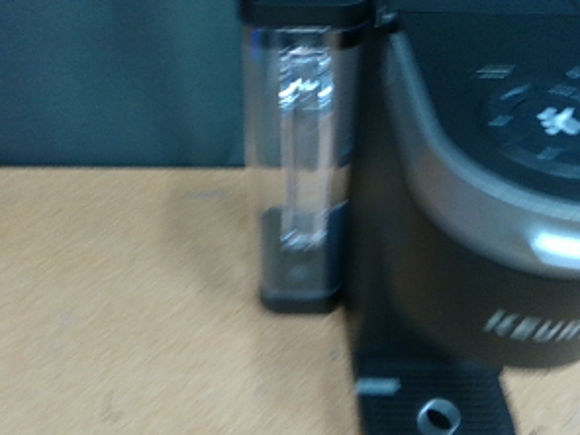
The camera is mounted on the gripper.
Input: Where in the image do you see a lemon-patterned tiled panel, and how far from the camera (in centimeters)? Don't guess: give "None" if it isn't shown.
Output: None
